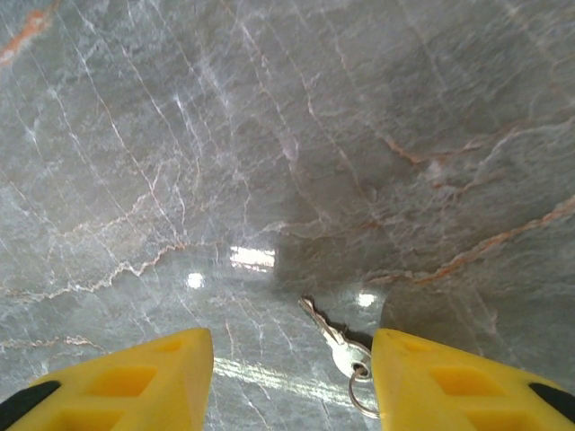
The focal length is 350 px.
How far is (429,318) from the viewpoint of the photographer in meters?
0.090

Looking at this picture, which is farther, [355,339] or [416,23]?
[355,339]

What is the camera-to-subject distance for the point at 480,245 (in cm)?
8.0

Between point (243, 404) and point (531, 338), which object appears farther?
point (243, 404)

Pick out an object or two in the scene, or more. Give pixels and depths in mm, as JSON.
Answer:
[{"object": "small ringed key", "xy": [340, 346], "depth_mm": 102}, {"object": "marble tabletop", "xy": [270, 135], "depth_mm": 91}]

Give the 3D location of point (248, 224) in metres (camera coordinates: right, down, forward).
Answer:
(-0.012, 0.004, 0.102)

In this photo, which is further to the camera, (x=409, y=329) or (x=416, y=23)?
(x=409, y=329)

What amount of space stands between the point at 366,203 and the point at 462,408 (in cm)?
4.7

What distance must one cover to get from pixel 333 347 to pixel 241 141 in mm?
65

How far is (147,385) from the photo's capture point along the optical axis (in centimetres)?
6.4

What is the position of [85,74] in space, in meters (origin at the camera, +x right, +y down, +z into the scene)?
(-0.064, -0.043, 0.108)

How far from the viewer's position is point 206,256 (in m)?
0.112

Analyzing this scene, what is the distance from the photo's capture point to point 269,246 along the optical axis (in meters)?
0.102

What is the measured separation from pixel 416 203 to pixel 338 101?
0.030 metres

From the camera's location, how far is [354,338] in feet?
0.329

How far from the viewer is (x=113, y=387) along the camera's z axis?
0.072m

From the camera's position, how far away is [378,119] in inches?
3.16

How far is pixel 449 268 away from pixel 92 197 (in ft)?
0.386
